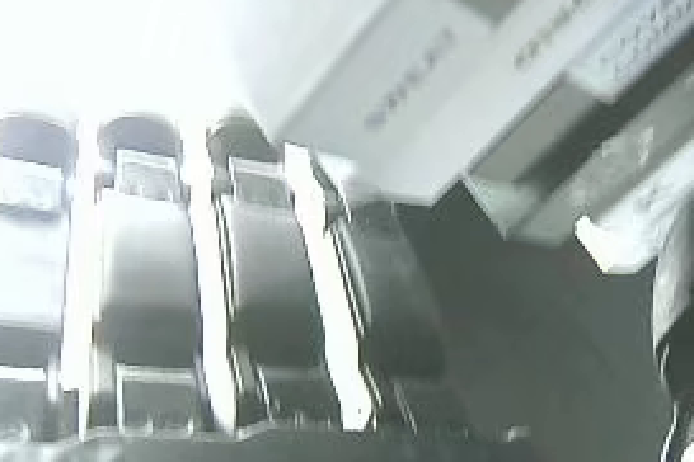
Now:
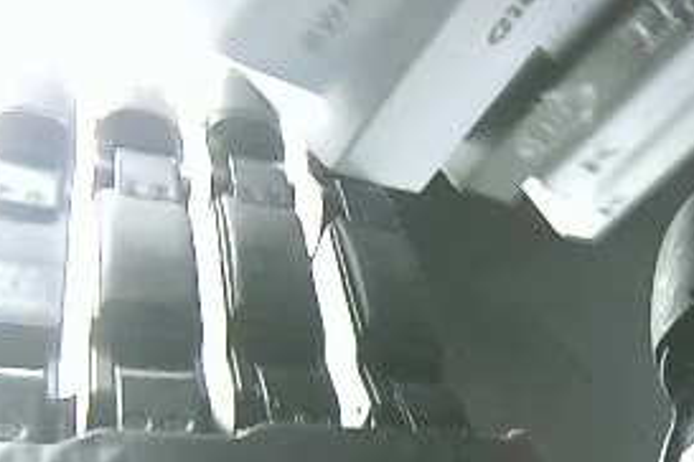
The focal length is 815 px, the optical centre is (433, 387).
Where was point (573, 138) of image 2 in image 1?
[628, 179]
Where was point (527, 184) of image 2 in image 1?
[578, 224]
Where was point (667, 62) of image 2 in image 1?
out of view
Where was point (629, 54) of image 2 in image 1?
[693, 97]
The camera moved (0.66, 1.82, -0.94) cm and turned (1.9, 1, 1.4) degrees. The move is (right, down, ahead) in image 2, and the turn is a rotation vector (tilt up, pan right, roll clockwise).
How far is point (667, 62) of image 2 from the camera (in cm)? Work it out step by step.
Same point in image 1: out of view, so can't triangulate
Depth by eye ≈ 21.4 cm
